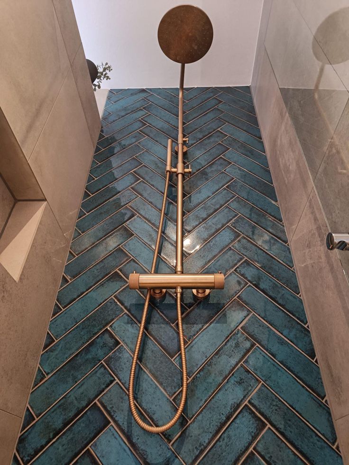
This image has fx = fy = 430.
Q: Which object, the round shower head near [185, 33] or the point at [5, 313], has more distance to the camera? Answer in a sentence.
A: Measured from the camera, the farther of the round shower head near [185, 33] and the point at [5, 313] is the round shower head near [185, 33].
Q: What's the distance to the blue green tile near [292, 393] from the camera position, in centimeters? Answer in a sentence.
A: From the viewpoint of this photo, the blue green tile near [292, 393] is 116.7 centimeters away.
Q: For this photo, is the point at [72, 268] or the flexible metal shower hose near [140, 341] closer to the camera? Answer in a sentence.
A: Between the point at [72, 268] and the flexible metal shower hose near [140, 341], the lens is nearest to the flexible metal shower hose near [140, 341].
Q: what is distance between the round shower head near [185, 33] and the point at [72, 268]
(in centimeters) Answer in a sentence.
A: The direct distance between the round shower head near [185, 33] and the point at [72, 268] works out to 94.6 centimeters.
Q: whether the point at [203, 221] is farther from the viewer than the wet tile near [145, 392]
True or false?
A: true
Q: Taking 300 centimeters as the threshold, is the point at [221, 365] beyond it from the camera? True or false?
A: false
